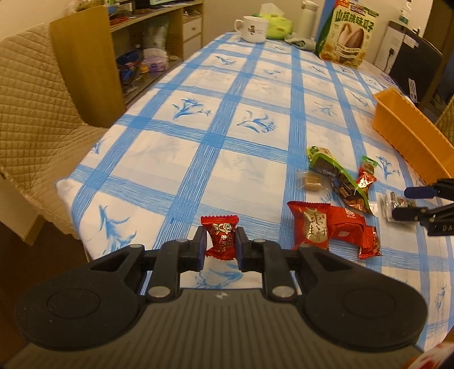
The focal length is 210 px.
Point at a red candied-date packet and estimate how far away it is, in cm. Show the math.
Pixel: (220, 227)
Edge pixels: (219, 216), (221, 259)
Size in pixels = sqrt((221 - 219)**2 + (259 - 216)**2) = 43 px
True size ~ 3.2 cm
Distance = focal length * true size / size in pixels = 210 * 3.2 / 43 = 15.6 cm
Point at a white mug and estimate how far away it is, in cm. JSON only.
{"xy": [252, 30], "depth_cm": 53.2}
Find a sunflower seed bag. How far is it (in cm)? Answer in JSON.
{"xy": [346, 35], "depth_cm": 47.5}
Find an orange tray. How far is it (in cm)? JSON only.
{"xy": [397, 121], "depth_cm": 27.9}
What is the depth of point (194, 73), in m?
0.40
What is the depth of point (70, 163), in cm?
64.5
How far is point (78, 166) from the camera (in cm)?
24.5
